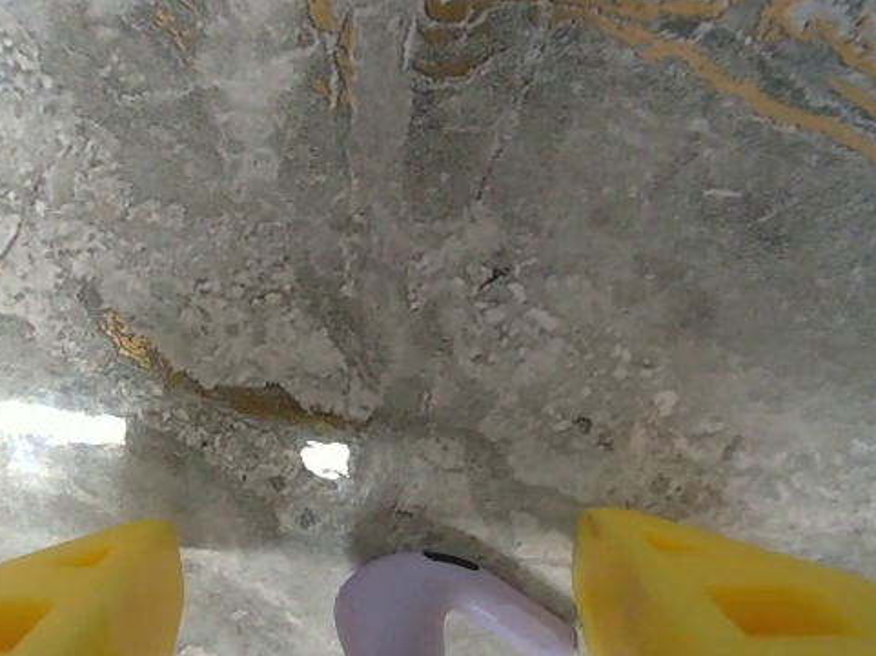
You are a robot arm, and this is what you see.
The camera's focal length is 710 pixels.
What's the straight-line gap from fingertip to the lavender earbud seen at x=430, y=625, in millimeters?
12 mm
